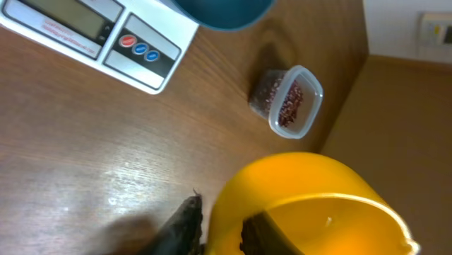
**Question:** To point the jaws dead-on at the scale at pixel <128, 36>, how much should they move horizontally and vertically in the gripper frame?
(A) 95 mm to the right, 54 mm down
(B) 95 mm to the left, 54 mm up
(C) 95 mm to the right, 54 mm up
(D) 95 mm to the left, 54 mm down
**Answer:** (B) 95 mm to the left, 54 mm up

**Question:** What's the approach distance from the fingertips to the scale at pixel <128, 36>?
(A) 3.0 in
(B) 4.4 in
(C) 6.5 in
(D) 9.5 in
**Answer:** (C) 6.5 in

